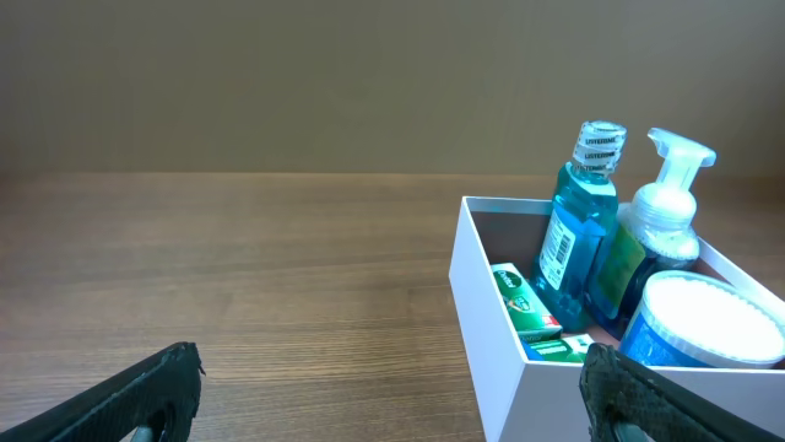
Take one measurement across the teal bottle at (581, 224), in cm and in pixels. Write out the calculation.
Real size ≈ 4.8 cm
Edges: (551, 216), (609, 232)
Apparent size = sqrt((609 - 551)^2 + (232 - 216)^2) = 60 px
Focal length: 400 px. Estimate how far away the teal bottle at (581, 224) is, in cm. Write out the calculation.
Depth = focal length * real size / apparent size = 400 * 4.8 / 60 = 32.0 cm
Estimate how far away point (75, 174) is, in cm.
56.0
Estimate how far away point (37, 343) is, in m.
0.304
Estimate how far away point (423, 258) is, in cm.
43.7
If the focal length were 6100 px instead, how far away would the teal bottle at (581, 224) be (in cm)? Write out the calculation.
Depth = focal length * real size / apparent size = 6100 * 4.8 / 60 = 488.0 cm
